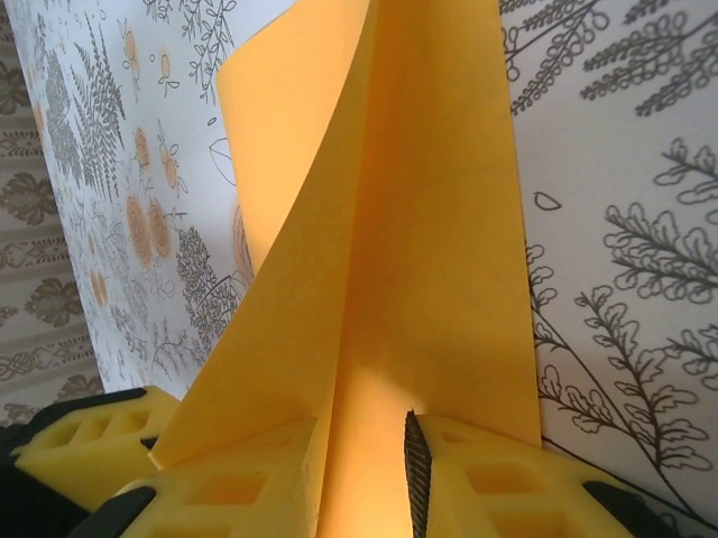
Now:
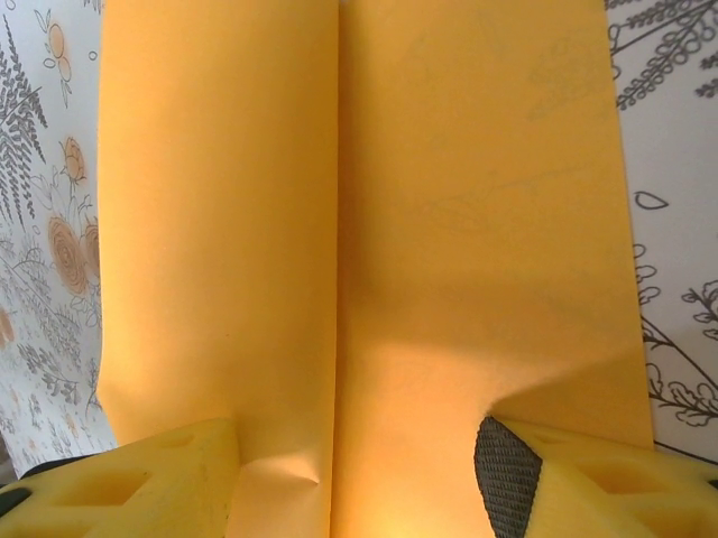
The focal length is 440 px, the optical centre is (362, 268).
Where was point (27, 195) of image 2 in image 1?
[114, 177]
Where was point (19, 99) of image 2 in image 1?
[108, 95]
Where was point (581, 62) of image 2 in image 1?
[488, 63]
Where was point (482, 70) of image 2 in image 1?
[414, 71]
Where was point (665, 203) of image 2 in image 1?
[559, 204]
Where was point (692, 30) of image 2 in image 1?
[576, 32]
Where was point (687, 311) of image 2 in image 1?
[579, 314]
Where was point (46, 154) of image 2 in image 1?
[124, 142]
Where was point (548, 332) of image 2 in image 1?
[468, 326]
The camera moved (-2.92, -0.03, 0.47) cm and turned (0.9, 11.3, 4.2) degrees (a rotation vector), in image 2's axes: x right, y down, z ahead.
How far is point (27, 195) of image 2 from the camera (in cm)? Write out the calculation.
In image 1: (114, 177)
Lens distortion: small
Corrected for the turn = (114, 177) rotated by (-0.9, -11.3, -4.2) degrees = (-23, 196)
Shift in x = -23 - 27 = -50 px
Pixels from centre = -23 - 362 = -385 px
Depth = (focal length * move right - pixels from centre * move ahead) / shift = (440 * (-2.92) - (-385) * 0.47) / (-50) = (-1284.8 - (-180.95)) / (-50) = -1103.85 / (-50) = 22.1 cm
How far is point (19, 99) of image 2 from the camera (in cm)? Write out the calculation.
In image 1: (108, 95)
Lens distortion: small
Corrected for the turn = (108, 95) rotated by (-0.9, -11.3, -4.2) degrees = (-37, 102)
Shift in x = -37 - 19 = -56 px
Pixels from centre = -37 - 362 = -399 px
Depth = (focal length * move right - pixels from centre * move ahead) / shift = (440 * (-2.92) - (-399) * 0.47) / (-56) = (-1284.8 - (-187.53)) / (-56) = -1097.27 / (-56) = 19.6 cm
